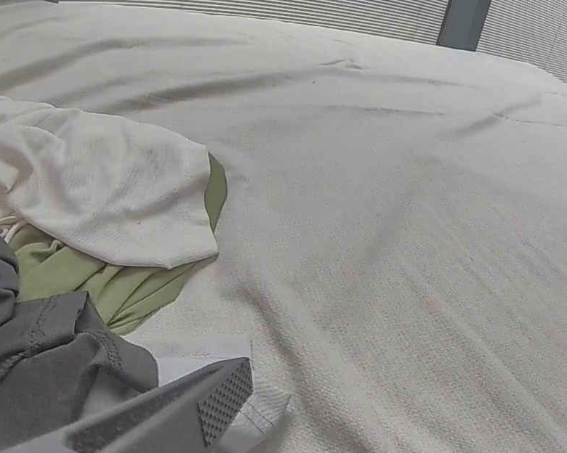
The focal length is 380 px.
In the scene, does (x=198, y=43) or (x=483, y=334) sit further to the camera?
(x=198, y=43)

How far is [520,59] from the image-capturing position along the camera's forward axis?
1256 millimetres

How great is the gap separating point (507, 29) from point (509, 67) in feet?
0.912

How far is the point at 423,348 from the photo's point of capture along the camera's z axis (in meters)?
0.211

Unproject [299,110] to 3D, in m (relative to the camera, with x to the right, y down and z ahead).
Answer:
(0.015, -0.138, 0.447)

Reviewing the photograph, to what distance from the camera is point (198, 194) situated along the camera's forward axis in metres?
0.293

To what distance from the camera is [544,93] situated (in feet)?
2.597

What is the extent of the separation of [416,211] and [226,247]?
0.162 metres

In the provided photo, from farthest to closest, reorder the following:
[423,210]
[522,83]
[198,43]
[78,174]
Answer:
[522,83] → [198,43] → [423,210] → [78,174]

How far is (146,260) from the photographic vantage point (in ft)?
0.776

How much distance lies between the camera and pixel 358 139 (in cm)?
41.2

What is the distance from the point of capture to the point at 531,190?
359 mm

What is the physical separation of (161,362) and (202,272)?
8.4 centimetres

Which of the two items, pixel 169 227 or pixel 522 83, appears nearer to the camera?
pixel 169 227

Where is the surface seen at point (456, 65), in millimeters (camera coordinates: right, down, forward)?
(444, -431, 868)

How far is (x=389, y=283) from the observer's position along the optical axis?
25.1 centimetres

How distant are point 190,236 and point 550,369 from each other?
0.251 m

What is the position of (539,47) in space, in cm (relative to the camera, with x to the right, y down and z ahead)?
(106.2, -77.2, 123.5)

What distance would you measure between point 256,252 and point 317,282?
4.7cm

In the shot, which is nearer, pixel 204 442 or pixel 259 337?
pixel 204 442

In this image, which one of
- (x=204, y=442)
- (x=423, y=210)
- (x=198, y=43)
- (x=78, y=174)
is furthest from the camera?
(x=198, y=43)

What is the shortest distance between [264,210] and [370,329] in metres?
0.128

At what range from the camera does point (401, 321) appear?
0.226 metres
